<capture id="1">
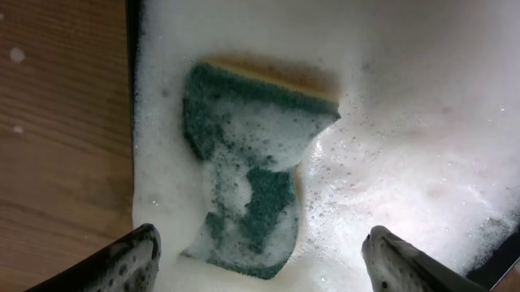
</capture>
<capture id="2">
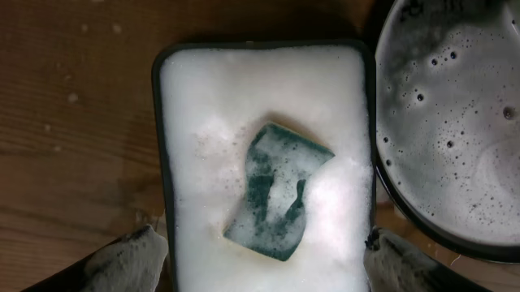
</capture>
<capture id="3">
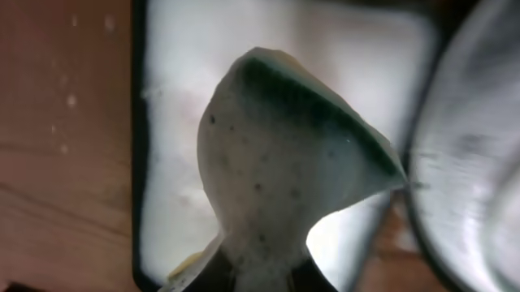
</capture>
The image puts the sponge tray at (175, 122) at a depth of 22 centimetres.
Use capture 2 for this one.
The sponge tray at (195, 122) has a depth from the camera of 23 centimetres.
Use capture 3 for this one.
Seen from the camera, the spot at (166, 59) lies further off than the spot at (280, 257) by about 13 centimetres.
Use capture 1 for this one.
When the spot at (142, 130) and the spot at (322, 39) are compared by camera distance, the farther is the spot at (142, 130).
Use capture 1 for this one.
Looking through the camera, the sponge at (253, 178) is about 16 centimetres away.
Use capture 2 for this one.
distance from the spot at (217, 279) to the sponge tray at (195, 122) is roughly 15 centimetres
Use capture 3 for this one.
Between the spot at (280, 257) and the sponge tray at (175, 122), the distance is 17 centimetres.
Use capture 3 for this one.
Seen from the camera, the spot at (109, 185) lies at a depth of 25 centimetres.
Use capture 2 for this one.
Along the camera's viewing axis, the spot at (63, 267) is 27 centimetres out.
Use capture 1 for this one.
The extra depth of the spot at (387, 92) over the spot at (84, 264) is 7 centimetres.
